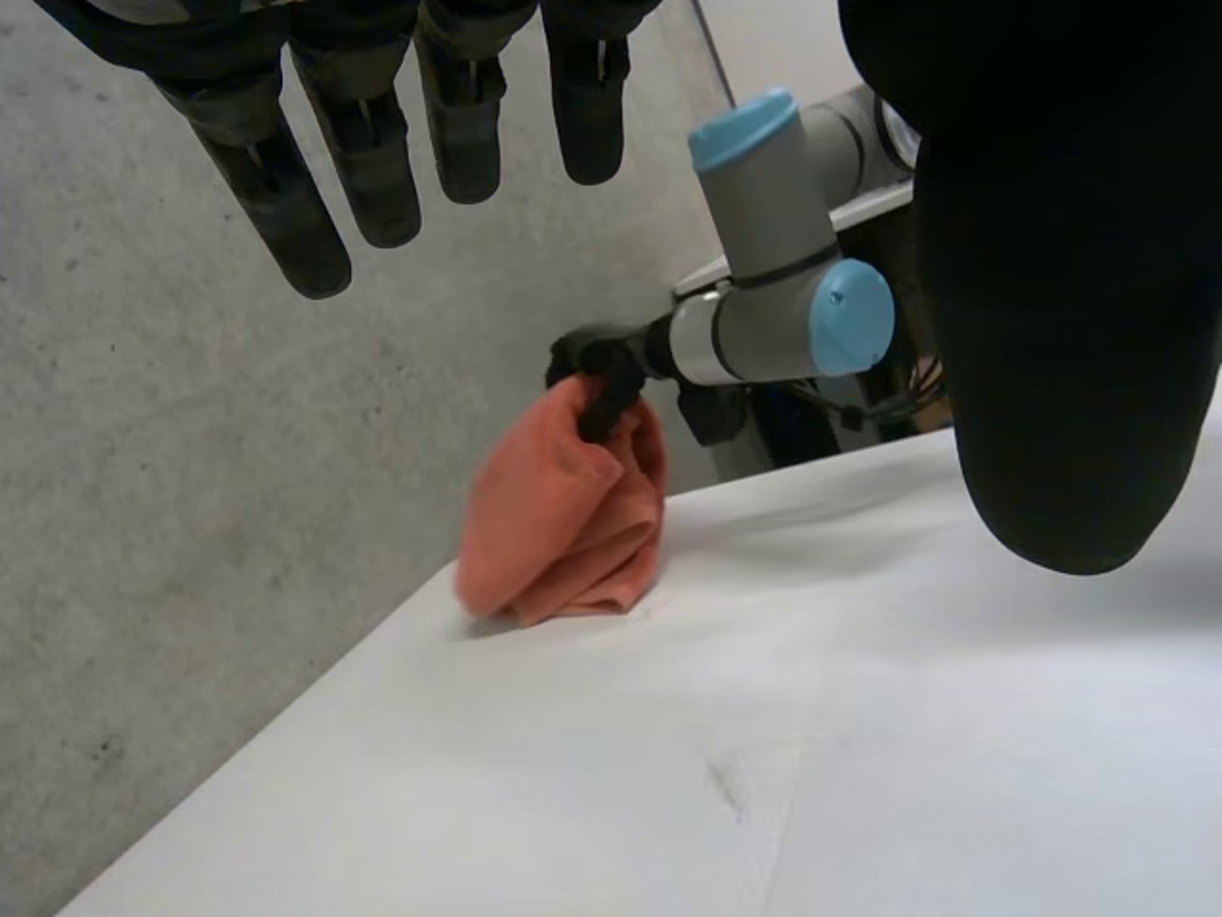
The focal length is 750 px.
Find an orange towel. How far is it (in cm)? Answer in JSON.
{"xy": [562, 535], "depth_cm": 59.4}
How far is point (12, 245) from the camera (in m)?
0.619
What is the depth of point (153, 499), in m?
0.667
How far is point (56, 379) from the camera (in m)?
0.623
